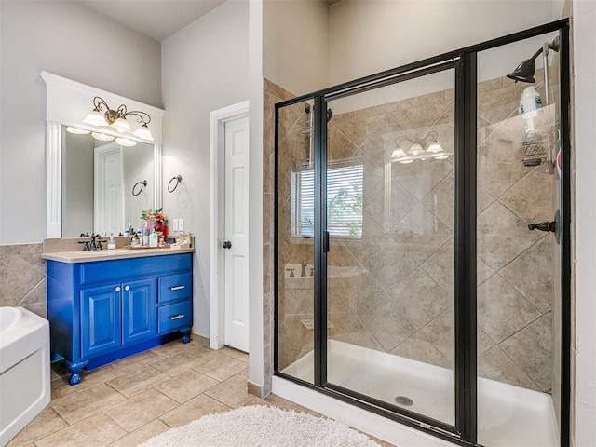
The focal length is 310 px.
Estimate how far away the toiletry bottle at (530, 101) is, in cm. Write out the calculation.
Endpoints: (530, 85), (530, 117)
Real span ~ 16.8 cm
Apparent span = 117 - 85 = 32 px
Distance from the camera = focal length * real span / apparent span = 310 * 16.8 / 32 = 162.8 cm
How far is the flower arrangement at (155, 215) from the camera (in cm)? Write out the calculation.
Endpoints: (140, 217), (167, 217)
Real span ~ 27.6 cm
Apparent span = 167 - 140 = 27 px
Distance from the camera = focal length * real span / apparent span = 310 * 27.6 / 27 = 316.9 cm
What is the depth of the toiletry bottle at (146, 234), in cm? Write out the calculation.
Endpoints: (146, 220), (146, 245)
Real span ~ 25.9 cm
Apparent span = 245 - 220 = 25 px
Distance from the camera = focal length * real span / apparent span = 310 * 25.9 / 25 = 321.2 cm
